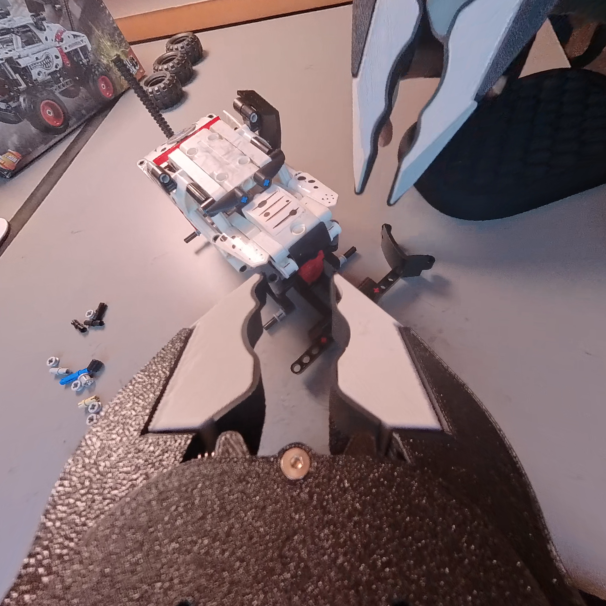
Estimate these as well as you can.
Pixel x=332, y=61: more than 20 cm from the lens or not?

Yes

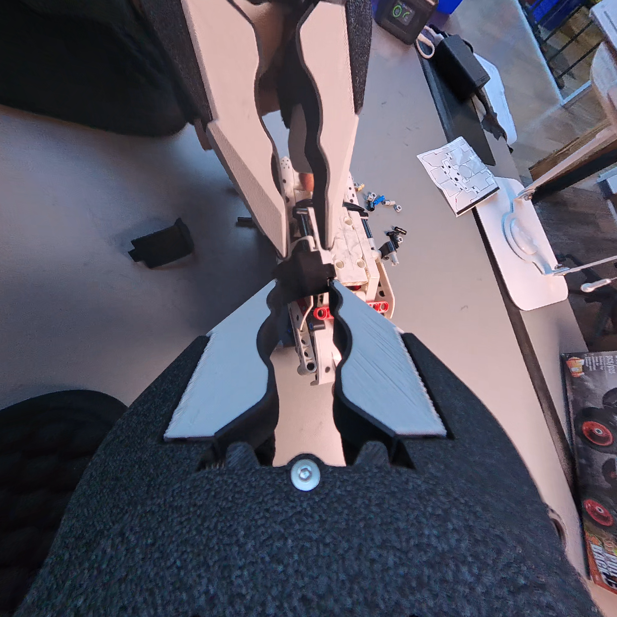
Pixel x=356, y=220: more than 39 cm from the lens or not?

No

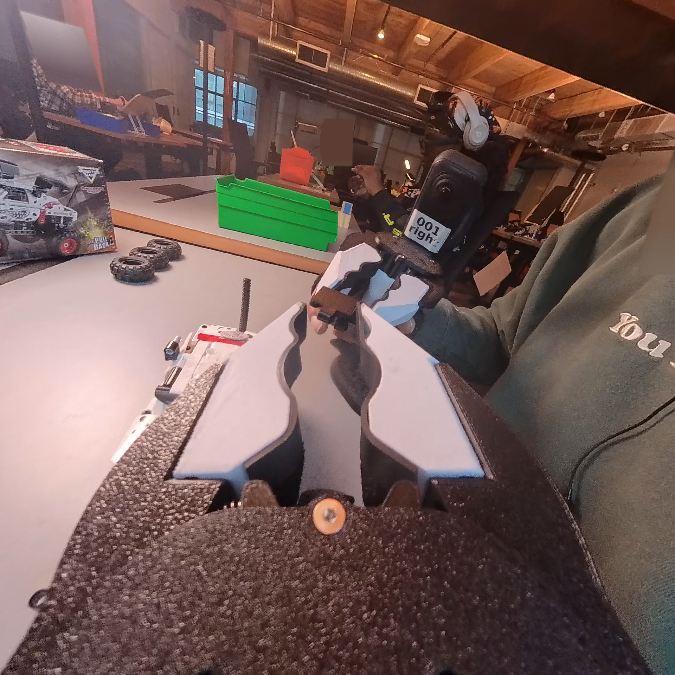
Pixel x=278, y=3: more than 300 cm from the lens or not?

Yes

